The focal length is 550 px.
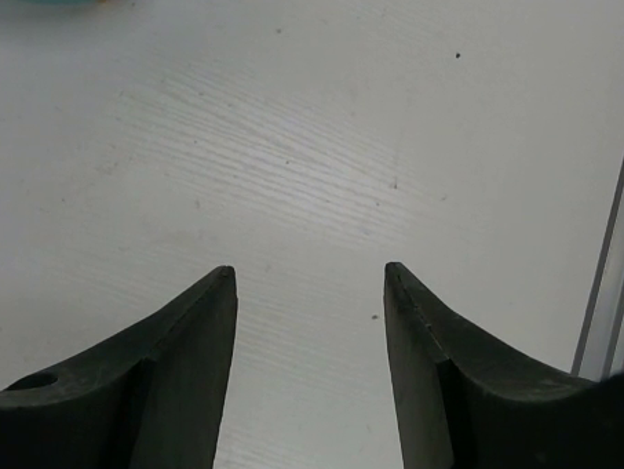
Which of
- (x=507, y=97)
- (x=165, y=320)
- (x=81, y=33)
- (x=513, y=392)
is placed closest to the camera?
(x=513, y=392)

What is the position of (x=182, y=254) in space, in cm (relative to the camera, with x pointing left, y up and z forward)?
(7.5, -1.1, 32.1)

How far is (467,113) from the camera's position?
37.6 cm

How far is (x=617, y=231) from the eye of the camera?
16.76 inches

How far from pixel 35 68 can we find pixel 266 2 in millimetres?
140

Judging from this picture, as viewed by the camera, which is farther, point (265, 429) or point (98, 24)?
point (265, 429)

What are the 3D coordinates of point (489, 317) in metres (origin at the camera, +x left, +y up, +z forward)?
(-0.125, -0.058, 0.381)

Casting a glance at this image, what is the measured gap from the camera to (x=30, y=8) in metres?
0.30

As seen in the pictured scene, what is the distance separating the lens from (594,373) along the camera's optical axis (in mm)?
417

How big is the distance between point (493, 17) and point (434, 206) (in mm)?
147

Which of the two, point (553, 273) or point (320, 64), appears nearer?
point (320, 64)

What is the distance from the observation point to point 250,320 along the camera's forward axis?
33.3 cm

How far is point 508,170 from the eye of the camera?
0.39m

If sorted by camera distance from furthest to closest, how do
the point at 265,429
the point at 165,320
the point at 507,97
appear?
1. the point at 507,97
2. the point at 265,429
3. the point at 165,320

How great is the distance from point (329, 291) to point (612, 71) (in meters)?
0.29

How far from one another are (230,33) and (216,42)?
1.0cm

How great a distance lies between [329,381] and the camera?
13.67 inches

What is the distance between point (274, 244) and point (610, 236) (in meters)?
0.27

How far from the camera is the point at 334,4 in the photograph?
13.67 inches

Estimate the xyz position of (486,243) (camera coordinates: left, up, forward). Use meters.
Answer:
(-0.123, -0.006, 0.380)

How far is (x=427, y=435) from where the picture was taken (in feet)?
0.28

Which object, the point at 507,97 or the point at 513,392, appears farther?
the point at 507,97

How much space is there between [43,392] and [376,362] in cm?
30.4
